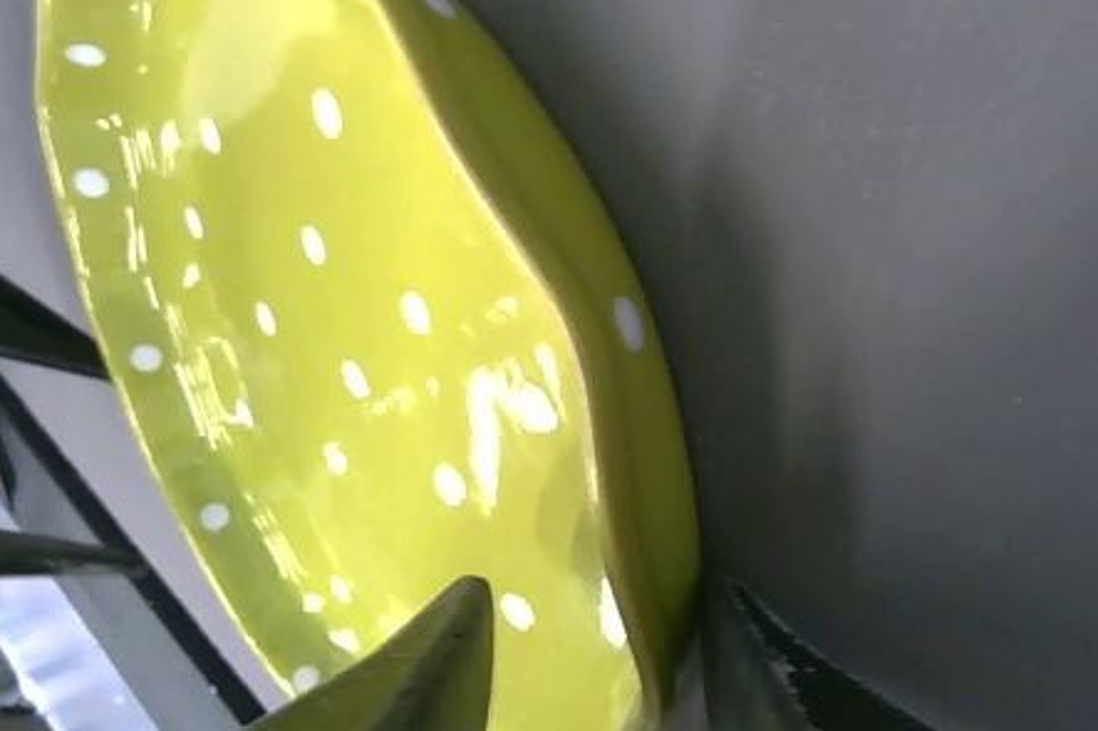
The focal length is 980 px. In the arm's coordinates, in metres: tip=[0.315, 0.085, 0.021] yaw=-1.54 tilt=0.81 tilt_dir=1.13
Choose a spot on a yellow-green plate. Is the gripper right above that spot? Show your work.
Yellow-green plate: at (328, 333)
Where the gripper would land: (658, 557)
Gap right in the picture ≈ -0.078 m
Gap up in the picture ≈ 0.018 m
Picture right, in the arm's axes = (cos(yaw), sin(yaw)) = (cos(-1.54), sin(-1.54)) = (0.031, -1.000)
Picture up, in the arm's axes = (-sin(yaw), cos(yaw)) = (1.000, 0.031)
Move = gap right × picture right + gap up × picture up = -0.078 × (0.031, -1.000) + 0.018 × (1.000, 0.031) = (0.016, 0.079) m
New position = tip + move = (0.315, 0.085) + (0.016, 0.079) = (0.331, 0.164) m
Length of the move = √(0.016² + 0.079²) = 0.081 m
Lined up (within 0.02 m)? 0.081 ≥ 0.02, so no
